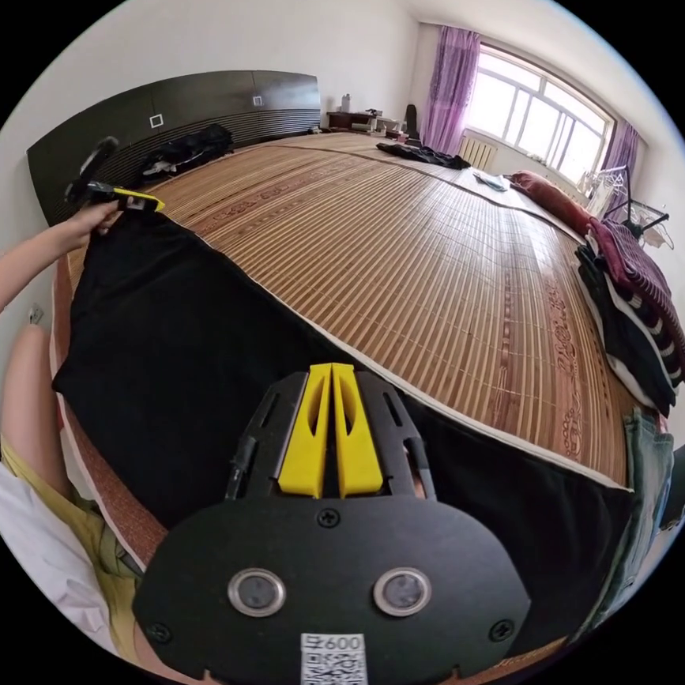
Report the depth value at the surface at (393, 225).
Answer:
397 millimetres.
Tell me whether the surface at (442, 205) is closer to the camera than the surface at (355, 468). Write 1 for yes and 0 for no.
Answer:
0
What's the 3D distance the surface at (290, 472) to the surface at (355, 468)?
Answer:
20 millimetres.
